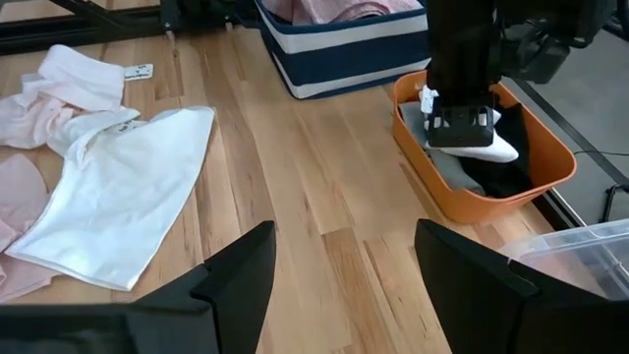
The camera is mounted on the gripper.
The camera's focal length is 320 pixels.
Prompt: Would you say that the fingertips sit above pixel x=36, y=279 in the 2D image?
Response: Yes.

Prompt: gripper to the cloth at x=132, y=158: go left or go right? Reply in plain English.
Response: My answer: left.

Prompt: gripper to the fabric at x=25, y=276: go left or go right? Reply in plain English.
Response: My answer: left.

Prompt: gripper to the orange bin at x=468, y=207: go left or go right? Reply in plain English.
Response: My answer: right.

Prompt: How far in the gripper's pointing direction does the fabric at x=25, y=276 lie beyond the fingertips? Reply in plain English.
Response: 16.7 centimetres from the fingertips.

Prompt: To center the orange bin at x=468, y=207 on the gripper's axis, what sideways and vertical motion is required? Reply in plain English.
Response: Move 14.9 centimetres right and 9.6 centimetres down.

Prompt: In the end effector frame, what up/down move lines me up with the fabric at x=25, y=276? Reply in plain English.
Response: That's 15.0 centimetres down, gripper frame.

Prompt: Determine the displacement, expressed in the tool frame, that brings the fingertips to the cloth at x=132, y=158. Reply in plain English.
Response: It's 25.2 centimetres left, 6.3 centimetres down and 28.9 centimetres forward in the gripper's frame.

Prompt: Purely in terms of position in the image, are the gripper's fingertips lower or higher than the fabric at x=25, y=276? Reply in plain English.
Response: The gripper's fingertips are higher in the image.

